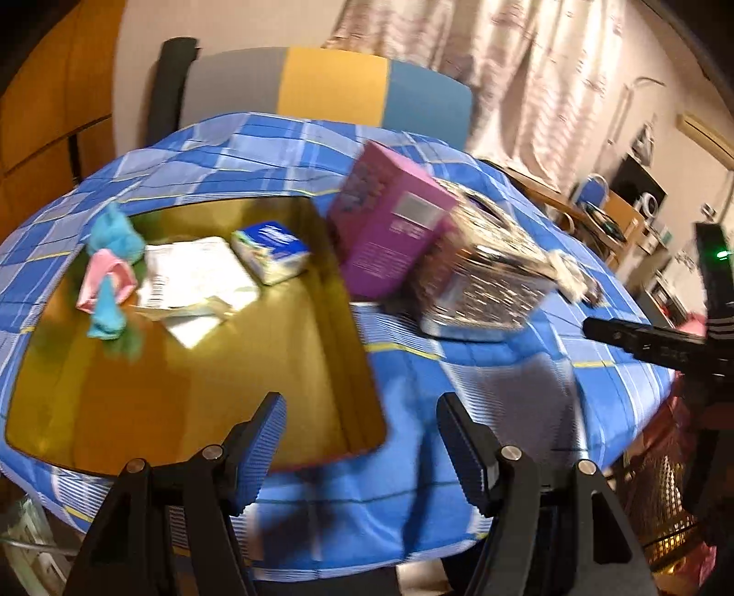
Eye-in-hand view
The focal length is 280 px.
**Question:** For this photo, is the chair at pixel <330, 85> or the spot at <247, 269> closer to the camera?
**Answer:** The spot at <247, 269>.

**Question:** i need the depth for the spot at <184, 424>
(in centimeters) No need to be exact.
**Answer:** 16 cm.

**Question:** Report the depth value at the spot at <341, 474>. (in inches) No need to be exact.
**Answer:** 6 in.

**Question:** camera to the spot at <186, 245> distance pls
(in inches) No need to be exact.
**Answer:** 9 in.

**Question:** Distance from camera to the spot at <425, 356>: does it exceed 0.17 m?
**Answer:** Yep.

